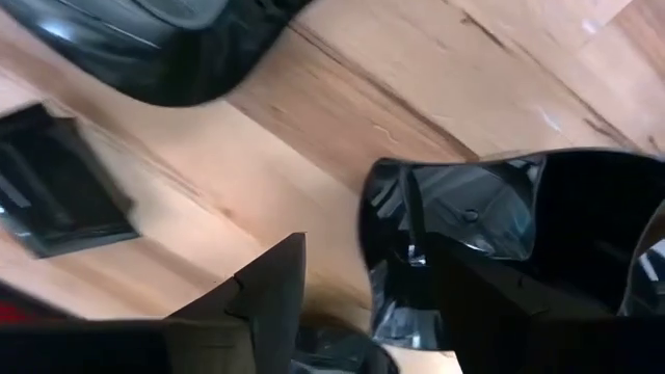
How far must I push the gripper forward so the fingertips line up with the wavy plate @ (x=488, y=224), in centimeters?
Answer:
Something like 2.5 cm.
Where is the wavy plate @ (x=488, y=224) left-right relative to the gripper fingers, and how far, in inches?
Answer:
Roughly 2.0 in right for the wavy plate @ (x=488, y=224).
